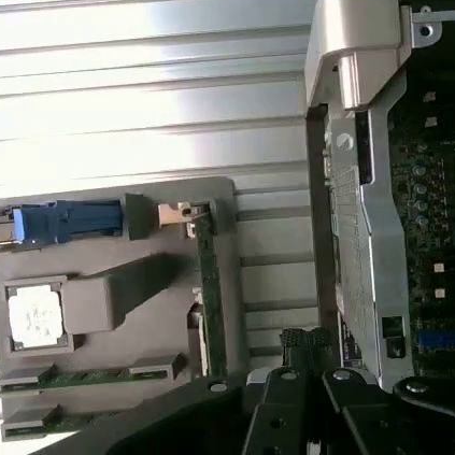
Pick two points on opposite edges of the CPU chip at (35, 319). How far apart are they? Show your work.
True span ~ 5.1 cm
Endpoints: (32, 285), (38, 346)
Apparent span = sqrt((38 - 32)**2 + (346 - 285)**2) = 61 px
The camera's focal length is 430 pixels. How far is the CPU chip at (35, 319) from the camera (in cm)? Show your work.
Depth = focal length * true span / apparent span = 430 * 5.1 / 61 = 36.0 cm
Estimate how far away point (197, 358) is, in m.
0.29
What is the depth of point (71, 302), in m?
0.23
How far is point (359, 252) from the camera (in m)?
0.22
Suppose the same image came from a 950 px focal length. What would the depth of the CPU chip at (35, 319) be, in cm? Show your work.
Depth = focal length * true span / apparent span = 950 * 5.1 / 61 = 79.4 cm
